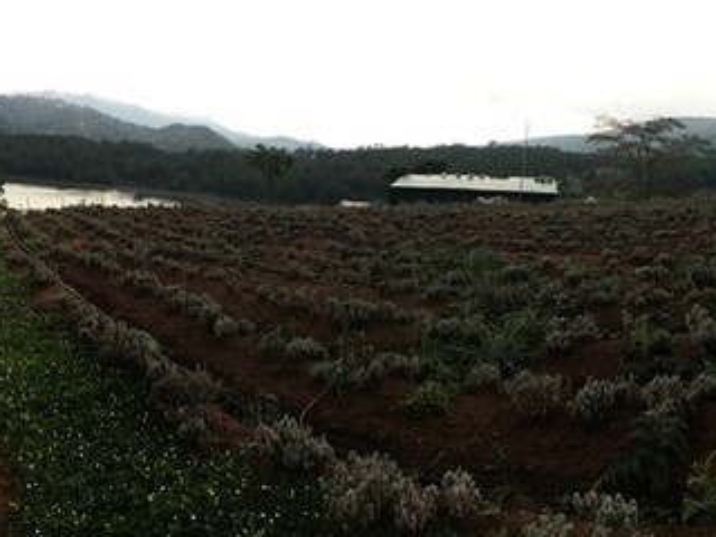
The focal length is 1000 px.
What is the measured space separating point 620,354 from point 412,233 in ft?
98.9

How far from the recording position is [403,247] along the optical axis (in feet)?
138

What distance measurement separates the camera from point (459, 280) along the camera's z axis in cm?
3177

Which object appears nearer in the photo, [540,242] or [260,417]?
[260,417]

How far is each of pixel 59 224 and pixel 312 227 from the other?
13.2 m

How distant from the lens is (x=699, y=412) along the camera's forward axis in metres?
15.9

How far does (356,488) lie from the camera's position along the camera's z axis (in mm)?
12258

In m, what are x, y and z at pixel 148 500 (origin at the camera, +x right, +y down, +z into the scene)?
(-2.67, 2.98, 12.59)

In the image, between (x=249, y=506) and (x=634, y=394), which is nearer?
(x=249, y=506)

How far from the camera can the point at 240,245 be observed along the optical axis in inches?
1767

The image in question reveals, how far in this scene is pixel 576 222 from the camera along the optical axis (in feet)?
177

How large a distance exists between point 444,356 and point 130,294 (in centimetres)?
1036

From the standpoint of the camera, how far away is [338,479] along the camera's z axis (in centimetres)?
1269

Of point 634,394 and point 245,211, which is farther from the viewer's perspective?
point 245,211

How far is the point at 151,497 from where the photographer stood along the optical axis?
12.6 m

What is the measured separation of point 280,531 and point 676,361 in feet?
30.1

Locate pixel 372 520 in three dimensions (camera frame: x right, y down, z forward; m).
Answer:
(0.11, 2.90, 11.93)

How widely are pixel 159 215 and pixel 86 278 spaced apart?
95.7 ft

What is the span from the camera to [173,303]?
2471 cm

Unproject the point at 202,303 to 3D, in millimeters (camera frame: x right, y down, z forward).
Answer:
(-3791, 848, 24212)

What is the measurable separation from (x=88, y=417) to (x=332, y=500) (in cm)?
512

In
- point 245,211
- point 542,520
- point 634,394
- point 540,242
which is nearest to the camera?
point 542,520

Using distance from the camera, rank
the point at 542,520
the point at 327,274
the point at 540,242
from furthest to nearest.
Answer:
1. the point at 540,242
2. the point at 327,274
3. the point at 542,520
